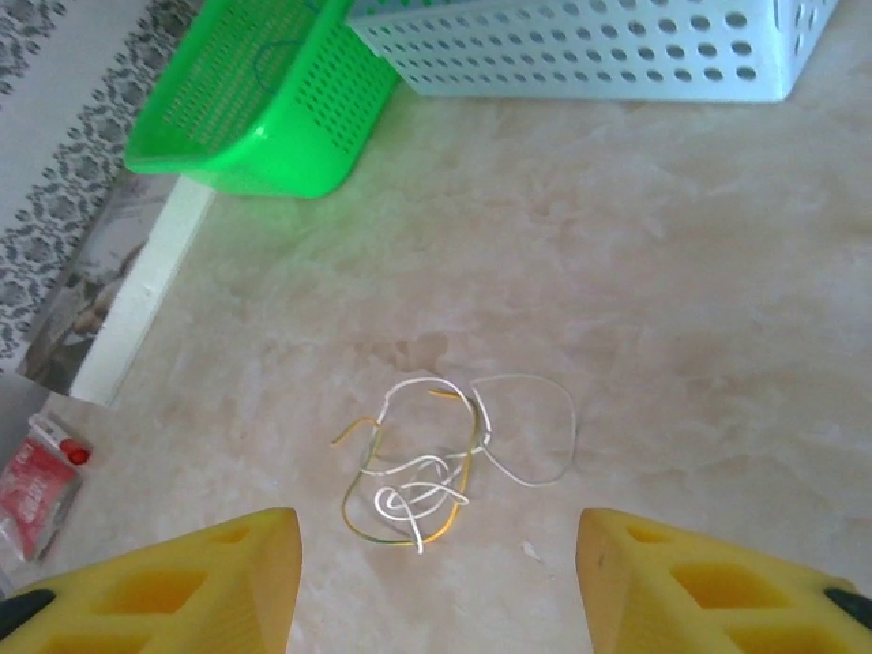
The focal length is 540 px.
For a straight-on approach to the white basket at (728, 51), what lateral and vertical repositioning does the gripper need first? Round it.
Answer:
Right: 13cm, then up: 8cm.
How far in front of the tool tip does the white basket at (728, 51) sit along the tool axis, ignoring sideways offset? Round it.
Answer:
Approx. 20cm.
